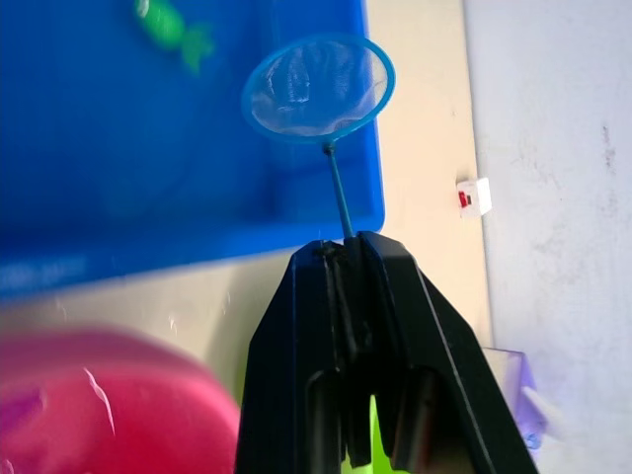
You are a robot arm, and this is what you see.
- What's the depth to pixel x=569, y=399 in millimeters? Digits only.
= 599
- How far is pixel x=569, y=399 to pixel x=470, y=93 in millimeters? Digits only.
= 504
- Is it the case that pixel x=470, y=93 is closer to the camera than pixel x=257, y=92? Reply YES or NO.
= NO.
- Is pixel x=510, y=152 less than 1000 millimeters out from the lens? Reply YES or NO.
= YES.
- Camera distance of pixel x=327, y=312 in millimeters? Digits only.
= 63
